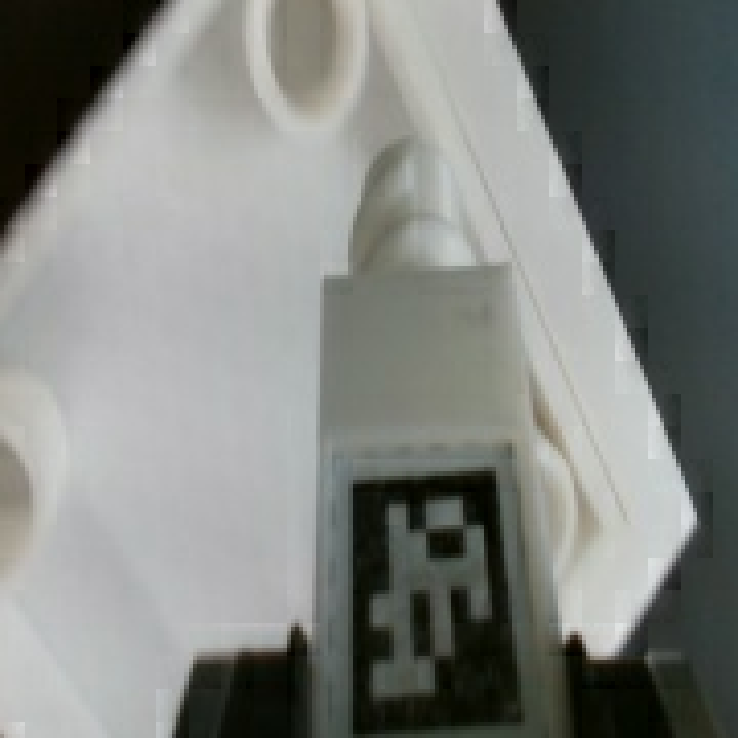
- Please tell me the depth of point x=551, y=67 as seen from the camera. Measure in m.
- About 0.218 m.
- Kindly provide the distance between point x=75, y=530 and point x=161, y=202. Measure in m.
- About 0.065 m.
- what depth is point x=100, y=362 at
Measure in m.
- About 0.203 m.
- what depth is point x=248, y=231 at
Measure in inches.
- About 8.1 in.
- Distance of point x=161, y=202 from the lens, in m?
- About 0.199 m.
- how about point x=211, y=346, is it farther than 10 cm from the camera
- Yep.
